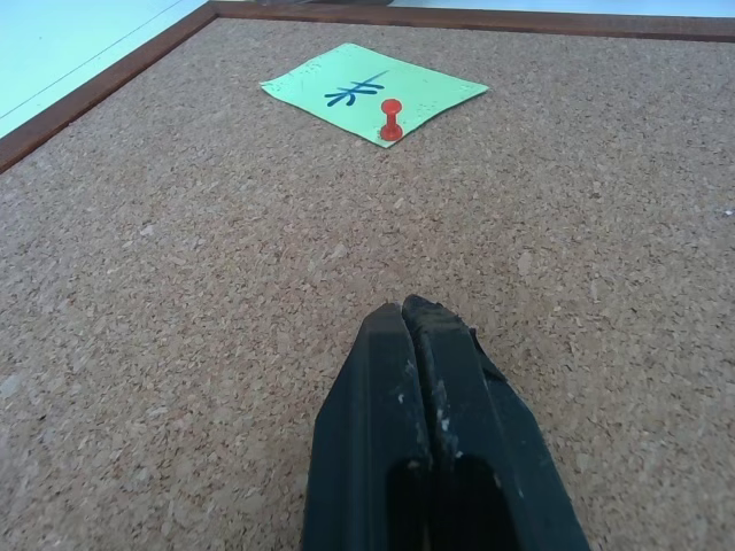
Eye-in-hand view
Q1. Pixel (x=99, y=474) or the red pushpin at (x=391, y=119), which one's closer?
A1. pixel (x=99, y=474)

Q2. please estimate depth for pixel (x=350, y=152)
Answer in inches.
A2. 6.0 inches, roughly.

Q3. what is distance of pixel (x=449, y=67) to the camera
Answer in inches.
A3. Roughly 7.3 inches from the viewpoint.

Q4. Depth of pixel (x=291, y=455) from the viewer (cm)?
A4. Its depth is about 8.9 centimetres.

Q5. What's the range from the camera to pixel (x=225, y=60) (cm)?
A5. Maybe 21.1 centimetres.

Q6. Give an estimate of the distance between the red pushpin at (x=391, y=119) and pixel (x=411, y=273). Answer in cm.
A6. It's about 7.1 centimetres.

